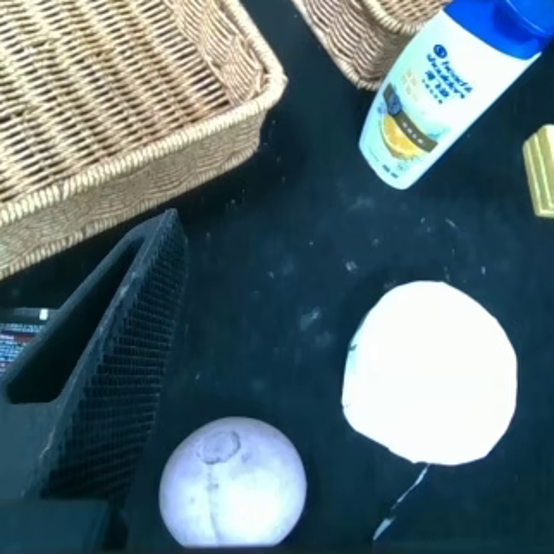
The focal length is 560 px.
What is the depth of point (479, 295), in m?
0.391
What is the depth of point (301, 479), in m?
0.266
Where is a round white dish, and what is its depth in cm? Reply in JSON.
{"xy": [429, 370], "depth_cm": 31.5}
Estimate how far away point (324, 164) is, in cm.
38.6
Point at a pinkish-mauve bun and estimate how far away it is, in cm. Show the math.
Position in the image: (233, 484)
Edges: (160, 483), (304, 480)
Size in pixels = √((304 − 160)² + (483 − 480)²) = 144 px
Actual size ≈ 6.7 cm
Distance = focal length × actual size / size in pixels = 560 × 6.7 / 144 = 26.1 cm
